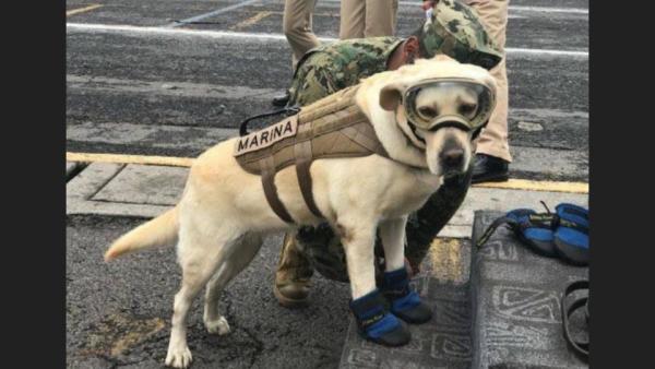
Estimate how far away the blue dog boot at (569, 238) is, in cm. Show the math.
Edge pixels: (571, 203), (572, 264)
Real size ≈ 22.6 cm
Size in the image = √((572 − 571)² + (264 − 203)²) = 61 px
Focal length ≈ 780 px
Depth = focal length × real size / size in the image = 780 × 22.6 / 61 = 289.0 cm
